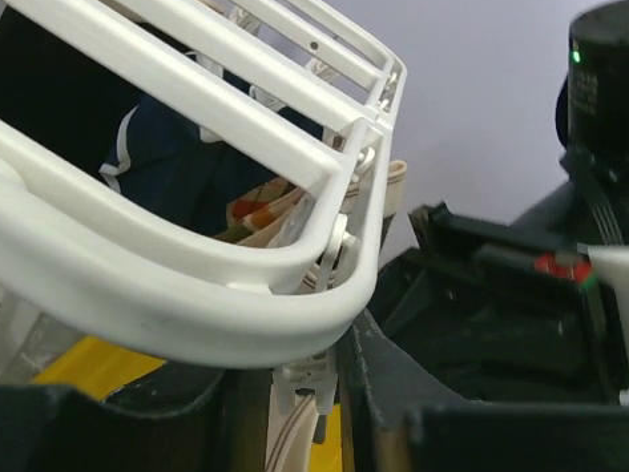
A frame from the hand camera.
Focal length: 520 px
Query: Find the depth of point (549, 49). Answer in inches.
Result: 21.9 inches, roughly.
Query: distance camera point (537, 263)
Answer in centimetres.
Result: 18.7 centimetres, roughly.
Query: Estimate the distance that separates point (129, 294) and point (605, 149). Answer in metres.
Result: Looks like 0.213 metres.
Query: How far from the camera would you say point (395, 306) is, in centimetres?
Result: The camera is 23.6 centimetres from point (395, 306).
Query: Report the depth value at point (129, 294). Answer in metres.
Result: Point (129, 294) sits about 0.078 metres away.
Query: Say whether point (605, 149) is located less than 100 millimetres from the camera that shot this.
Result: No.
